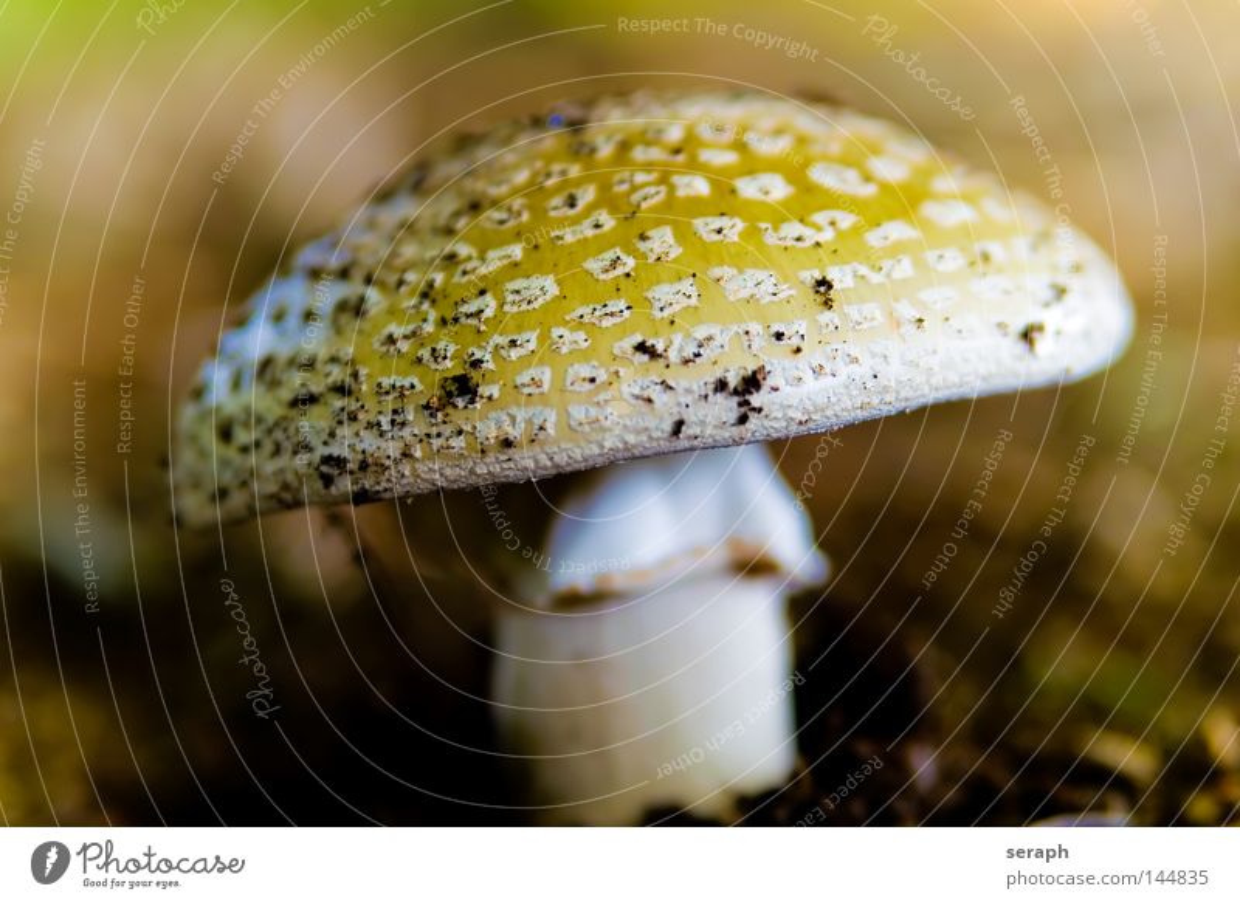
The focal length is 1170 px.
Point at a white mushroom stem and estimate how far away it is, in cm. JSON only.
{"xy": [657, 642], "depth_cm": 11.3}
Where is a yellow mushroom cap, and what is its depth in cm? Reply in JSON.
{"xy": [639, 301], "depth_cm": 8.7}
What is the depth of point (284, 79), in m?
0.111
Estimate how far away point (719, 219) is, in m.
0.091
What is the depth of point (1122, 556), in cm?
13.8
